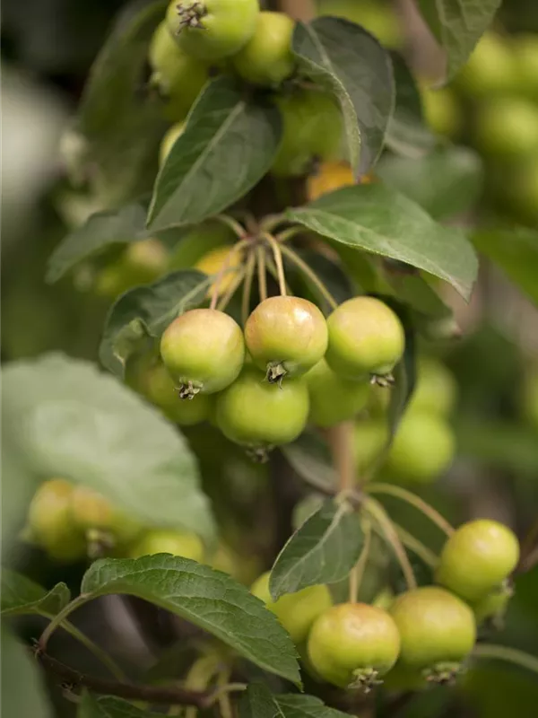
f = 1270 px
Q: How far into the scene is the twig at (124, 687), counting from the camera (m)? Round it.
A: approx. 0.31 meters
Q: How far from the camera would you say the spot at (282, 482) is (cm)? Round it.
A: approx. 38 centimeters
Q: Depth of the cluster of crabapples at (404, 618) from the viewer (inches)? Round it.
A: approx. 12 inches
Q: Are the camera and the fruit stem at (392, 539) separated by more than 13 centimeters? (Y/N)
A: Y
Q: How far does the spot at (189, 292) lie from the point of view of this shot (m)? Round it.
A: approx. 0.32 meters
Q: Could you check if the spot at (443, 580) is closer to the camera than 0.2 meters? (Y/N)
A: N
